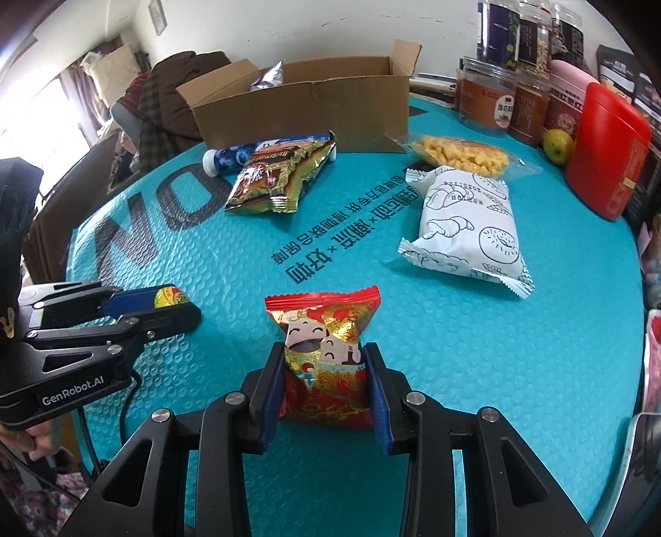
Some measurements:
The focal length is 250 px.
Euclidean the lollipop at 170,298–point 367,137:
0.223 meters
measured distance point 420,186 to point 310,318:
0.124 meters
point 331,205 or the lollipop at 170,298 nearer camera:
The lollipop at 170,298
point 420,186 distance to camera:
0.160 meters
